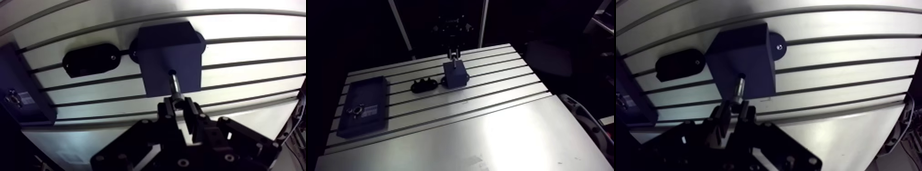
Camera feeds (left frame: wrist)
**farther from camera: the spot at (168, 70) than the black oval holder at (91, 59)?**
no

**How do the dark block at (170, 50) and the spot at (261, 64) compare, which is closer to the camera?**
the dark block at (170, 50)

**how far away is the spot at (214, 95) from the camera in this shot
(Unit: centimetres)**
33.4 centimetres

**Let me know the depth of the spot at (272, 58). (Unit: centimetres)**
27.0 centimetres

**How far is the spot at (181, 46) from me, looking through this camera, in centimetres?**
18.7 centimetres

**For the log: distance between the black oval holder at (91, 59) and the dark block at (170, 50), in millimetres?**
136 millimetres

